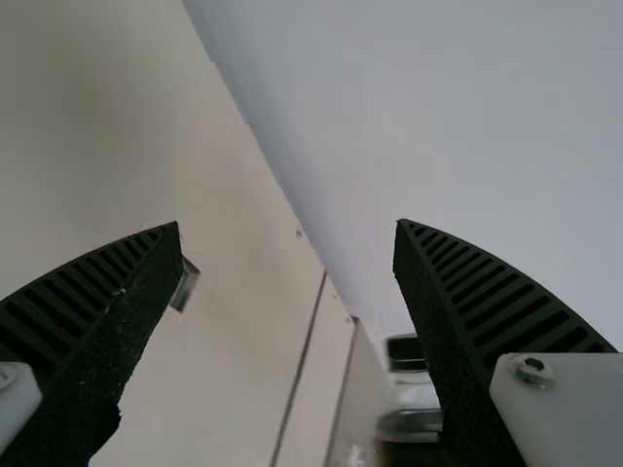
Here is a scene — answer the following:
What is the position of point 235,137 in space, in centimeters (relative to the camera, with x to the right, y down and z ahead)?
(-9.2, -10.8, 45.8)

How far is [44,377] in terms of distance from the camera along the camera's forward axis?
0.233 ft

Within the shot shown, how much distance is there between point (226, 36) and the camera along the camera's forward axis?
41.5 centimetres

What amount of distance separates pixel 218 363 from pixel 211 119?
30.0 centimetres

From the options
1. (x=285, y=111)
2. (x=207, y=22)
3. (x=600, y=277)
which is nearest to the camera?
(x=207, y=22)

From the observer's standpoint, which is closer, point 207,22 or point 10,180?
point 10,180

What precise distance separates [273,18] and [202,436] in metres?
0.491

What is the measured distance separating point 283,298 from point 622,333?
0.627 m

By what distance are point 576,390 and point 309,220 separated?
0.621 metres

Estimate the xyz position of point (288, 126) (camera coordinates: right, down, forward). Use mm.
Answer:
(-31, -135, 509)

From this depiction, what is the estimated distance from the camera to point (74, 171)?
0.926 ft

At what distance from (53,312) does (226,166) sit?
0.380 metres

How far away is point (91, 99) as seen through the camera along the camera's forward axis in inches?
11.31

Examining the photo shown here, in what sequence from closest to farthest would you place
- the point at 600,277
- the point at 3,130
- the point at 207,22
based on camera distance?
the point at 3,130, the point at 207,22, the point at 600,277

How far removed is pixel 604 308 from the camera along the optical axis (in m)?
0.660

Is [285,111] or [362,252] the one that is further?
[362,252]

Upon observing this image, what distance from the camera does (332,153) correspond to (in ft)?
1.756

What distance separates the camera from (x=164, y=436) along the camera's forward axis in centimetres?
40.6

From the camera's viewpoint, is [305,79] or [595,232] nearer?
[305,79]

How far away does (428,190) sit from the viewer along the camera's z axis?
549 millimetres

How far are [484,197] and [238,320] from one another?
382mm

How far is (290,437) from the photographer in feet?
2.322

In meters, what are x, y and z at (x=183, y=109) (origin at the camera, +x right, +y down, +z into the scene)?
(-0.127, -0.117, 0.375)
